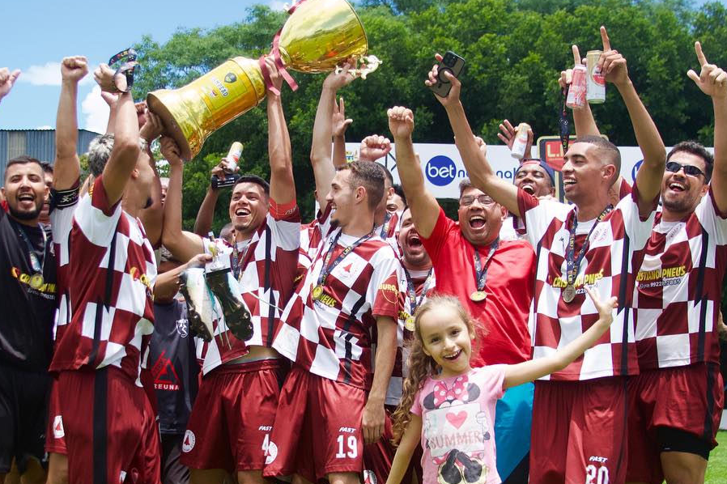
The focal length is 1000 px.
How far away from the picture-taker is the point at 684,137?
100 feet

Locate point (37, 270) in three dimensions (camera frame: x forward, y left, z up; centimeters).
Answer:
(549, 181, -16)

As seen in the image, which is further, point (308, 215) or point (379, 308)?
point (308, 215)

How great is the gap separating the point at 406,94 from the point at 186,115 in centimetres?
2418

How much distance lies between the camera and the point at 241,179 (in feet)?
20.3

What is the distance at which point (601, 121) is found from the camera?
28.7m

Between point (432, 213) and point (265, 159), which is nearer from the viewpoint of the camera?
point (432, 213)

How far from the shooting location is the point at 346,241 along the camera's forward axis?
5683 millimetres

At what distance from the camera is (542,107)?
29.3m

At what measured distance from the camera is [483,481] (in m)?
4.05

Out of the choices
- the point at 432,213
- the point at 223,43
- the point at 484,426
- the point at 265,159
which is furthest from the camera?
the point at 223,43

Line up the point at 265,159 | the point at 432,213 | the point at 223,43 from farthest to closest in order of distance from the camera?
1. the point at 223,43
2. the point at 265,159
3. the point at 432,213

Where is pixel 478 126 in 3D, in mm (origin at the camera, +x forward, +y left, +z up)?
(30240, -3387, 3410)

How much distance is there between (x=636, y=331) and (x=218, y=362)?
230 centimetres

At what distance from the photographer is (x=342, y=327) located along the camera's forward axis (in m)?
5.53

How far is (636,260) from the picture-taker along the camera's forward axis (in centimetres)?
498

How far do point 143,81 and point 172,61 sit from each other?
1730 millimetres

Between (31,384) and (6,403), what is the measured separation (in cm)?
17

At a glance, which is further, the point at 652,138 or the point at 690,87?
the point at 690,87

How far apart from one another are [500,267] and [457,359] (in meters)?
1.32

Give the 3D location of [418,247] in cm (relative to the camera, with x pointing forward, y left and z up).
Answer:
(628, -34, -3)

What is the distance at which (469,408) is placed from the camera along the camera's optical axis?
415cm

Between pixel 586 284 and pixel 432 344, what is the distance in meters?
1.03
